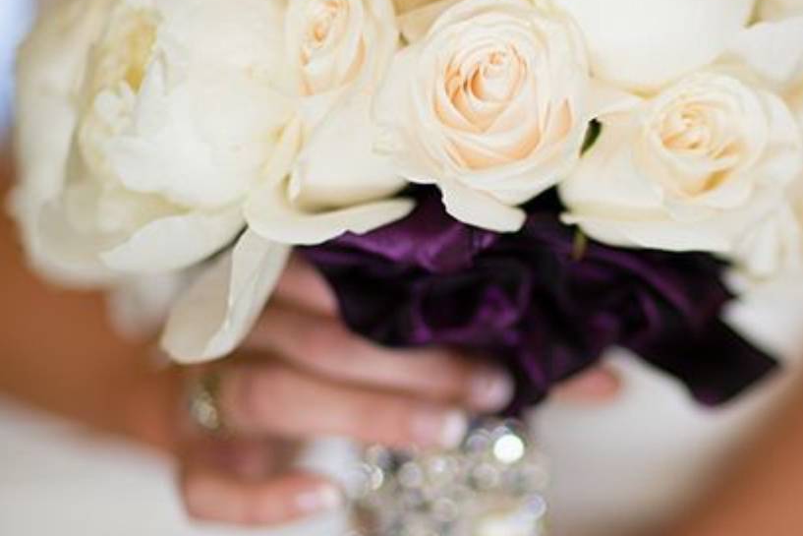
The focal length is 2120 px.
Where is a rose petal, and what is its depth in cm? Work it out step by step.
Position in the image: (224, 302)
Edge pixels: (174, 359), (275, 244)
Span in the image = sqrt((275 - 174)^2 + (359 - 244)^2) = 153 px
Actual span ≈ 4.7 cm
Depth = focal length * actual span / span in the image = 2120 * 4.7 / 153 = 65.1 cm
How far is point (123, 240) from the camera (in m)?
0.647
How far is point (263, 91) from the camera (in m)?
0.619
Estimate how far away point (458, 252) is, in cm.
65.0
